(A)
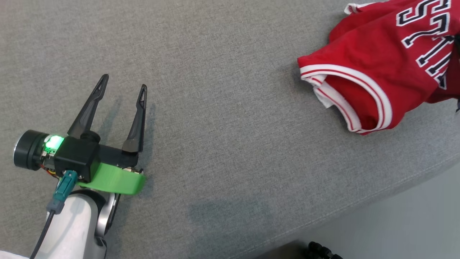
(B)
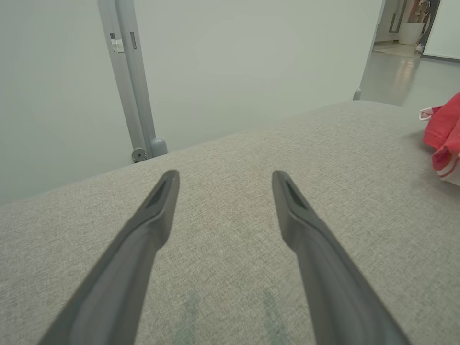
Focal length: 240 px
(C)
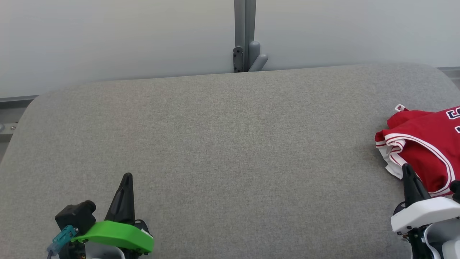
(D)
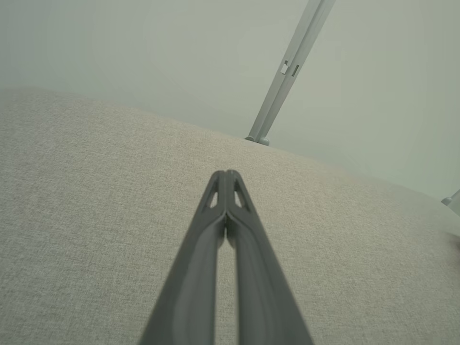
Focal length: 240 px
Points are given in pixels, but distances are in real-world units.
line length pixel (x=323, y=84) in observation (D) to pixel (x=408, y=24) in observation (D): 26.6 centimetres.
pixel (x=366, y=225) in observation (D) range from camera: 37.2 centimetres.
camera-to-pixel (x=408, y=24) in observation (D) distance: 63.8 centimetres.
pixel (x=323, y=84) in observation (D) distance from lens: 72.9 centimetres.
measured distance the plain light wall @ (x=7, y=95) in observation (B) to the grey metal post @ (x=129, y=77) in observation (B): 23.0 centimetres.
